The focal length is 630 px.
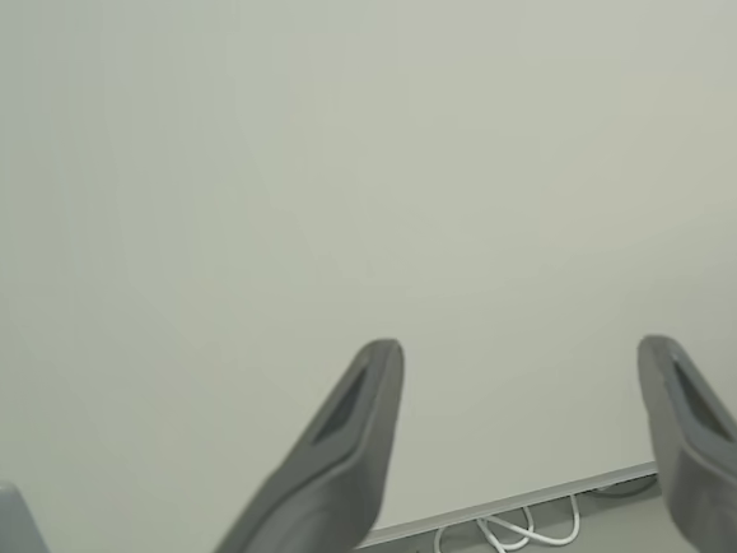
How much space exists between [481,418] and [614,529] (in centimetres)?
25.6

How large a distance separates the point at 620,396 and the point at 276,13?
0.545m

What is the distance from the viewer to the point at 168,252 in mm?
633

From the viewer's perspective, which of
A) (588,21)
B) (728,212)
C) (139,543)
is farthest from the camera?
(139,543)

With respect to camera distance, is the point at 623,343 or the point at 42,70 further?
the point at 623,343

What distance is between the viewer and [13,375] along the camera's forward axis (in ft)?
2.183

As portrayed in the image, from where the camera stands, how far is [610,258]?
2.133 feet

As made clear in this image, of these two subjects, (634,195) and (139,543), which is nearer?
(634,195)

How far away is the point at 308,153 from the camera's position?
0.609 meters

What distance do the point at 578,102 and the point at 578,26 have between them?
0.071m

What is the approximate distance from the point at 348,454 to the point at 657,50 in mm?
632

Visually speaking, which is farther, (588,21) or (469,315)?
(469,315)

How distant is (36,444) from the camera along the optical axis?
689mm

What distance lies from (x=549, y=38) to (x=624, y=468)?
0.528 metres

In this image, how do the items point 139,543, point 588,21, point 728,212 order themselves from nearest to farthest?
point 588,21
point 728,212
point 139,543

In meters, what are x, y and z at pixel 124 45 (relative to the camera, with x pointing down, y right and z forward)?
(-0.188, -0.192, 0.578)

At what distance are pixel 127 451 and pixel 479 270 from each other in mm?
400

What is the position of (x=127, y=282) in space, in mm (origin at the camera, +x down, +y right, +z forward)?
(6, -212, 641)

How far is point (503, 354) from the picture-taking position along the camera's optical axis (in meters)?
0.680

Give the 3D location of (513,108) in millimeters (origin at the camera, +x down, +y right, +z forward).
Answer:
(-165, 141, 599)

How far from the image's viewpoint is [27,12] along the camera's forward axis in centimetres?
57.0

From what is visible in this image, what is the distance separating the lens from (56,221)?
622mm

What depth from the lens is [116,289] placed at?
64.3 centimetres
